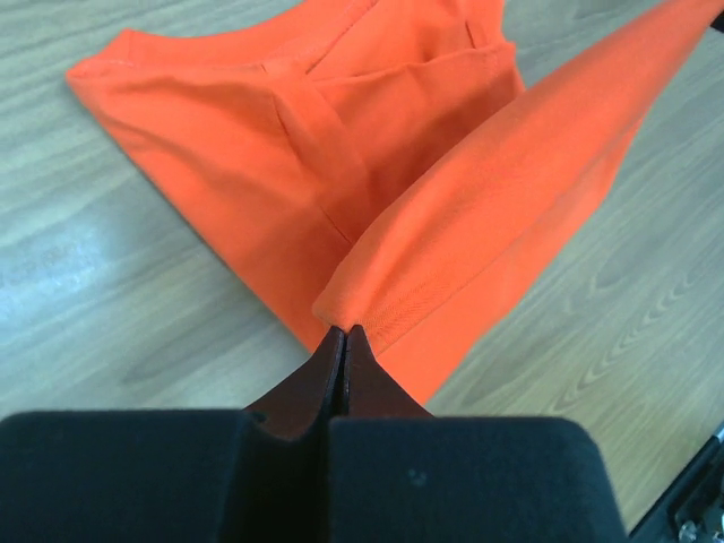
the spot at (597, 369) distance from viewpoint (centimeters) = 38.3
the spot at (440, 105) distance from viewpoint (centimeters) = 27.2
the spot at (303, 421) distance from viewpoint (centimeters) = 7.3
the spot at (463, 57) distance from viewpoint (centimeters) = 27.3
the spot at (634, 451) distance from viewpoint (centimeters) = 42.2
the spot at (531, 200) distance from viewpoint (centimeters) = 16.4
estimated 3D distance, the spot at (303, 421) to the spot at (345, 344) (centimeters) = 5.1
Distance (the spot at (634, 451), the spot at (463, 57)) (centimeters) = 39.3
